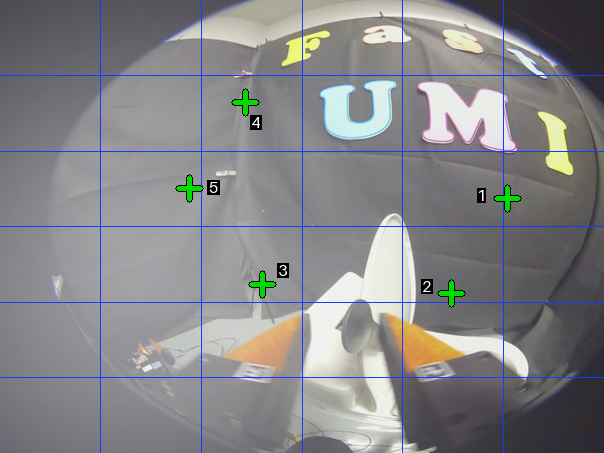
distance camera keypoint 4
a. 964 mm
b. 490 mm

a

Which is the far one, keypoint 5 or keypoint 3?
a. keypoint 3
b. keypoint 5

a

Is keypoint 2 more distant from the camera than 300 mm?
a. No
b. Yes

b

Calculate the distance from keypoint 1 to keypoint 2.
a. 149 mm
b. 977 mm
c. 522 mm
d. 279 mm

c

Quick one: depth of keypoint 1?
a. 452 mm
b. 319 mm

a

